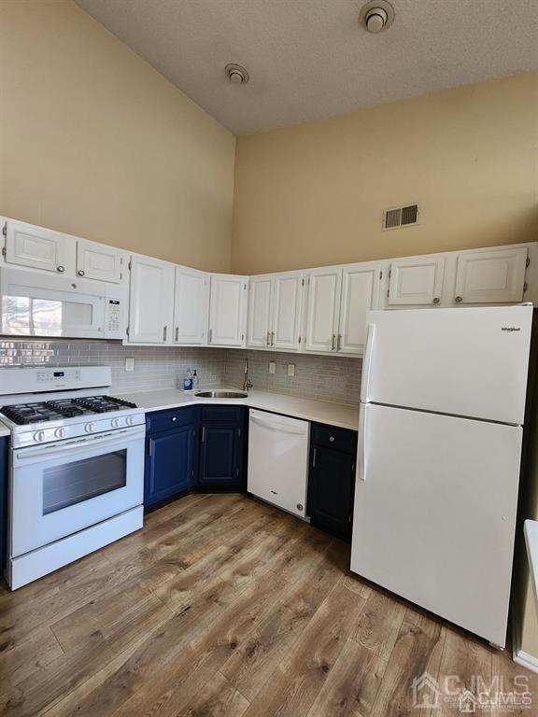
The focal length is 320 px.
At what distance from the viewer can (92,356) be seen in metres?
2.62

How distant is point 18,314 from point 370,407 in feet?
7.32

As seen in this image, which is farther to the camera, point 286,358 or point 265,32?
point 286,358

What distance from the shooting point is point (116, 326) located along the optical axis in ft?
8.02

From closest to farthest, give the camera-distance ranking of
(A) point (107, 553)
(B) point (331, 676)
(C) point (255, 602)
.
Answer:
(B) point (331, 676)
(C) point (255, 602)
(A) point (107, 553)

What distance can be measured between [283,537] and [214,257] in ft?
9.60

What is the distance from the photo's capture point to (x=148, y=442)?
251 cm

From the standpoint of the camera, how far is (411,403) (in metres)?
1.77

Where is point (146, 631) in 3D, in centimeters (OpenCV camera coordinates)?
(-63, 140, 161)

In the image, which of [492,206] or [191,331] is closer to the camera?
[492,206]

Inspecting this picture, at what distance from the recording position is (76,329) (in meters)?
2.19

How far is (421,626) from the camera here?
1.72 metres

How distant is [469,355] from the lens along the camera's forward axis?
5.25 feet

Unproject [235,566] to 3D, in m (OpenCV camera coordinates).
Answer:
(-0.22, 1.39, 2.10)

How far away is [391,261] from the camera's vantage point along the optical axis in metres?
2.38

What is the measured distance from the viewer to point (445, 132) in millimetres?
2516

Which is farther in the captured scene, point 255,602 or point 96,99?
point 96,99

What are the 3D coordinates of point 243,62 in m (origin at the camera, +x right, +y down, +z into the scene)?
(-0.21, -2.43, 2.58)

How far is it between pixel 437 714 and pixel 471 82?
12.7 feet

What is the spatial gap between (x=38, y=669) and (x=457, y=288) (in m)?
3.07

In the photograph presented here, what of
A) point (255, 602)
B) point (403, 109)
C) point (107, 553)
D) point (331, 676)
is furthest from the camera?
point (403, 109)

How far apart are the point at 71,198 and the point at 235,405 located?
2.14 m

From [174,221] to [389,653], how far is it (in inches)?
144
